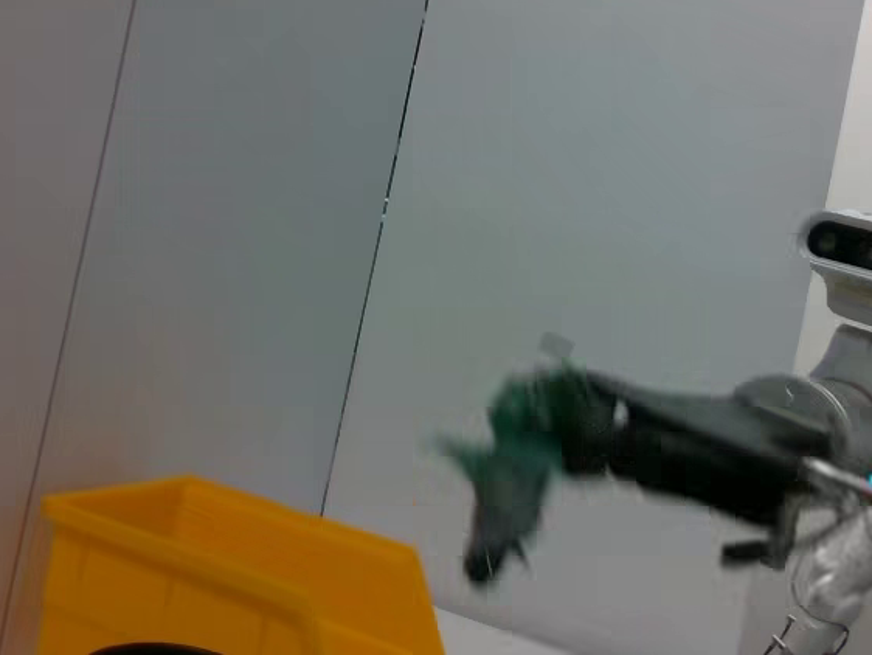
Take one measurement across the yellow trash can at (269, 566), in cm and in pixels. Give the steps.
Actual span ≈ 21.7 cm
Edges: (50, 566), (419, 566)
Span in the image = 419 - 50 = 369 px
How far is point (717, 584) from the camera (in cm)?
81.2
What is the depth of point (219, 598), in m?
0.499
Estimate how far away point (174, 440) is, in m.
0.689
